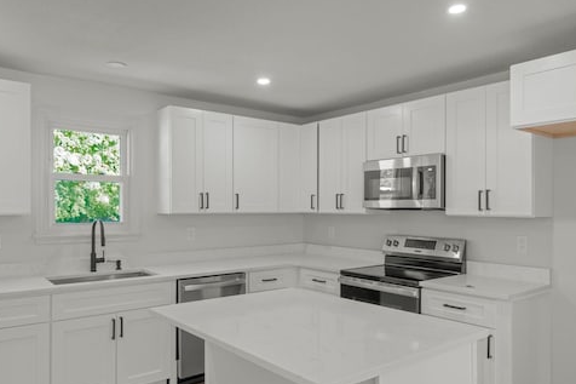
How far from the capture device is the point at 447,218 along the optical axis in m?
3.89

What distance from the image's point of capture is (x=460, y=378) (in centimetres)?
184

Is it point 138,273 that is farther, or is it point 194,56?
point 138,273

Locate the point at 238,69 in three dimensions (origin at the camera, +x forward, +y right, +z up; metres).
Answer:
(3.49, -0.38, 0.93)

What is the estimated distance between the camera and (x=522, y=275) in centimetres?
336

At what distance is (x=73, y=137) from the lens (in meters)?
3.83

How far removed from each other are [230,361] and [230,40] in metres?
1.92

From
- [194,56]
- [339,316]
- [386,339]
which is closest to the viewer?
[386,339]

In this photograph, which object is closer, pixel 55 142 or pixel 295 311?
pixel 295 311

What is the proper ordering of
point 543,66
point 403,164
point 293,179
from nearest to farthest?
point 543,66, point 403,164, point 293,179

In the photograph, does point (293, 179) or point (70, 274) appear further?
point (293, 179)

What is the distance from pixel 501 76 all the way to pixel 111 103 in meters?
3.21

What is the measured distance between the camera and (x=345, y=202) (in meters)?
4.34

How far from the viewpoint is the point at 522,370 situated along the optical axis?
2994 mm

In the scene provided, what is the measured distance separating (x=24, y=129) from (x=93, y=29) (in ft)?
3.32

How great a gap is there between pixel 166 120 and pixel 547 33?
2.92 meters

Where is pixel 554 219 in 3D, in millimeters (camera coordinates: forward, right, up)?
(3229, 1891, -199)

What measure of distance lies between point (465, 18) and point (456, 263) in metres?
1.97

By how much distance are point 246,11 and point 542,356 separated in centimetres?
304

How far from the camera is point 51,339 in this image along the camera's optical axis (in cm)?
303

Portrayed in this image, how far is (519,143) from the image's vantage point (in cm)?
306

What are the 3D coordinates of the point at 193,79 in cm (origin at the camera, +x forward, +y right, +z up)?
(374, -78, 92)

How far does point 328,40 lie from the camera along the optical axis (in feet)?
9.50
